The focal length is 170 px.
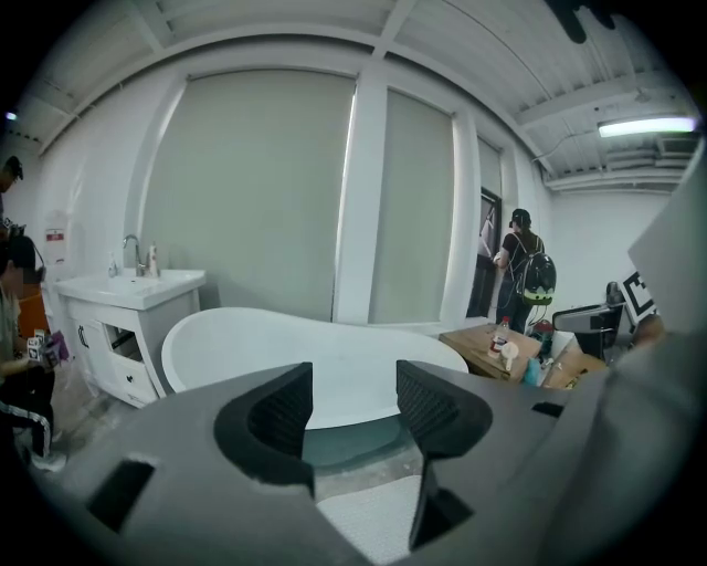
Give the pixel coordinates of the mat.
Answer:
[365, 520]

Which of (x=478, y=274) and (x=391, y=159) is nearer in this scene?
(x=391, y=159)

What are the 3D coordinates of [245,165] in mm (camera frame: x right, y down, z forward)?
(-745, -800, 870)

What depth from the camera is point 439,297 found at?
1445 mm

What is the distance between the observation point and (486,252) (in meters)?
1.740

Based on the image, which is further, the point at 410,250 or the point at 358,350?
the point at 410,250

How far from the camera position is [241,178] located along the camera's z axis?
0.881 metres

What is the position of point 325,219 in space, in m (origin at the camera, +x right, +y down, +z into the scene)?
(-0.203, -0.426, 1.064)

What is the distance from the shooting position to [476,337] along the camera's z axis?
0.926m

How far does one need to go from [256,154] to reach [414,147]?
1242mm

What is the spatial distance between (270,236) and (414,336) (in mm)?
1143

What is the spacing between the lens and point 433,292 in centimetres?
141.7

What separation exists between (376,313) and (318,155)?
4.096ft

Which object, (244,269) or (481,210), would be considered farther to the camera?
(481,210)

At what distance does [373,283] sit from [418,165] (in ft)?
3.509

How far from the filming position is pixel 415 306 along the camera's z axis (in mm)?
1394

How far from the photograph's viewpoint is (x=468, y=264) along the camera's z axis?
1.222 metres

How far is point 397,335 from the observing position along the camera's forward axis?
1.036m
